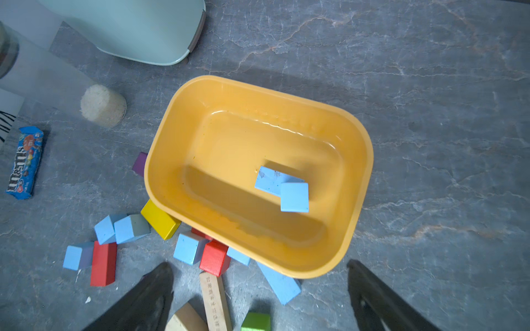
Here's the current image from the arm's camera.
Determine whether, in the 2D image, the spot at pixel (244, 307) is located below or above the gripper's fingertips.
below

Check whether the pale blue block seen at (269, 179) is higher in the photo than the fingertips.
yes

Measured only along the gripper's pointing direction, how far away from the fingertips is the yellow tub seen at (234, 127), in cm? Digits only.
21.1

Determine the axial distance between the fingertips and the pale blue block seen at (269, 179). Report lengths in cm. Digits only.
14.4

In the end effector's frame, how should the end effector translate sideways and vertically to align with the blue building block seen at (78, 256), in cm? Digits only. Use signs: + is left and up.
27.0, -14.9

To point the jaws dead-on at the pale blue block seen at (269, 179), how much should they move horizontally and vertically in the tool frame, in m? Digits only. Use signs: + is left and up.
-0.012, -0.036

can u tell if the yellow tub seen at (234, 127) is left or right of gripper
left

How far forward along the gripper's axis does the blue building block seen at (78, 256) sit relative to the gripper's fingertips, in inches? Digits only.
4.9

